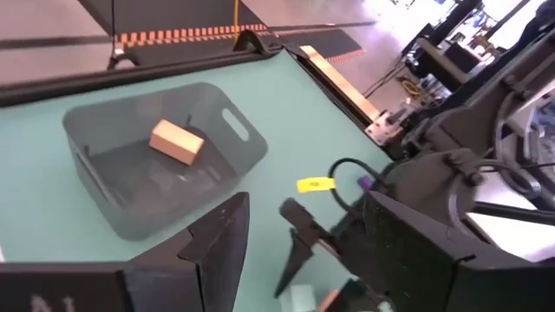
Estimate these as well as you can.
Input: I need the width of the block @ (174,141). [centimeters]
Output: Approx. 4.1 cm.
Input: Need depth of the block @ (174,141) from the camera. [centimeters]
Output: Approx. 37.0 cm.
